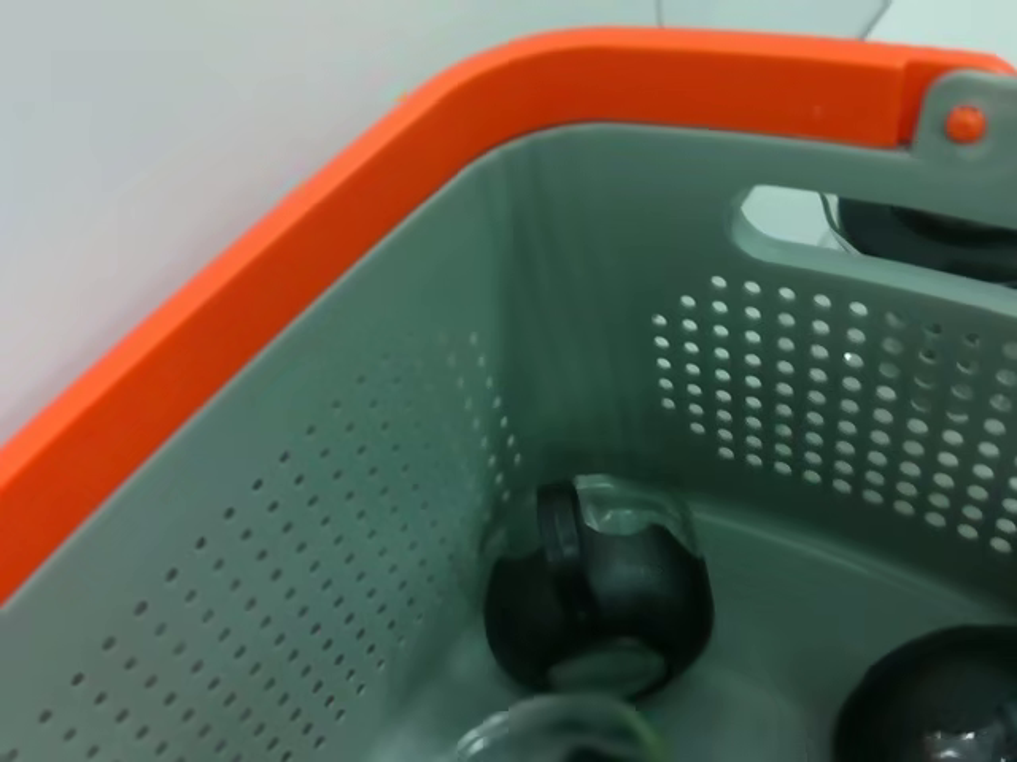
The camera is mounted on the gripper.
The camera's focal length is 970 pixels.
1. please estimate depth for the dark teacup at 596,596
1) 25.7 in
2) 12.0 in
2)
